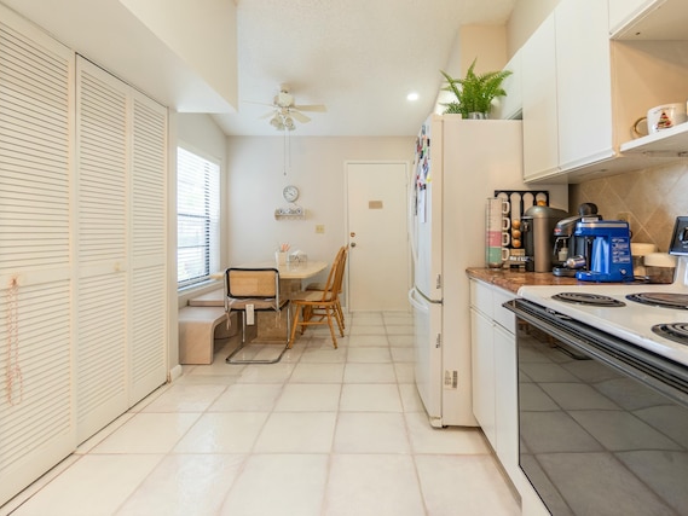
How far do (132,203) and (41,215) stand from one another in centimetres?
59

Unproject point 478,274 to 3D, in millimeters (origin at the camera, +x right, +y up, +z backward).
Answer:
(643, -80, -1585)

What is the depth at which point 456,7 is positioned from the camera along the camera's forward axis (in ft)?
8.27

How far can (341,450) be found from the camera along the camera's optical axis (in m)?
1.66

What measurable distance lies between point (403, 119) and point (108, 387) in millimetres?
3920

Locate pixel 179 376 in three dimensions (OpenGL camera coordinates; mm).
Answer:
(-1239, -898, -2628)

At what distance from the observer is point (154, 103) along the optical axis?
7.67 feet

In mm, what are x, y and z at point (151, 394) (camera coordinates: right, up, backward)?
(-1284, -917, -2337)

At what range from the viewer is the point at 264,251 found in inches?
188

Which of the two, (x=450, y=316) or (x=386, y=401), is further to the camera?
(x=386, y=401)

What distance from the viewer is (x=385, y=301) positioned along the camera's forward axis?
15.6 feet

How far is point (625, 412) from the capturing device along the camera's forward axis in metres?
0.66

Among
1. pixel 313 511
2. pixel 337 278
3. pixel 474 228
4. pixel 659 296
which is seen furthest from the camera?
pixel 337 278

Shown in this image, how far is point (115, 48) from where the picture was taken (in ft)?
5.65

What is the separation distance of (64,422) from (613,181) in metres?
2.83

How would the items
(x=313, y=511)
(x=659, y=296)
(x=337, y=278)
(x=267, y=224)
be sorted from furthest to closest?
(x=267, y=224)
(x=337, y=278)
(x=313, y=511)
(x=659, y=296)

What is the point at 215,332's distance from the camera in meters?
3.47

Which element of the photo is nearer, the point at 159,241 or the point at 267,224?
the point at 159,241

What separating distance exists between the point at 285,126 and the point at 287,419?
121 inches

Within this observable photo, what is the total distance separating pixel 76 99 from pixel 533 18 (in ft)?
8.86

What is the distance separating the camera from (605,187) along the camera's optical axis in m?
1.60

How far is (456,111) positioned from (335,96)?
6.71ft

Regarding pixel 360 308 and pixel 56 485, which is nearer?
pixel 56 485
